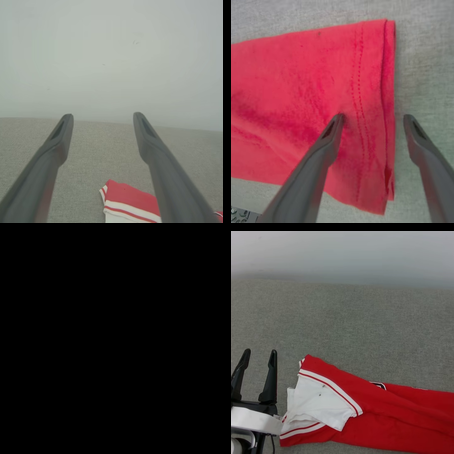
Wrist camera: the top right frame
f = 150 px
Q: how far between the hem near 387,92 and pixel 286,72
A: 8.0cm.
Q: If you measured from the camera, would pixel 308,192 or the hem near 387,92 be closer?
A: Pixel 308,192.
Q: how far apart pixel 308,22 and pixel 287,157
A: 11.1cm.
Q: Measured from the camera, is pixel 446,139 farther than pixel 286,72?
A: No.
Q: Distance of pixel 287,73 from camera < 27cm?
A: Yes.
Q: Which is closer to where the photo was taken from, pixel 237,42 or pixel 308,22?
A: Pixel 308,22.
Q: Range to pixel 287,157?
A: 14.4cm.
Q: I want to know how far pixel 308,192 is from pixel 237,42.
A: 14.5cm.
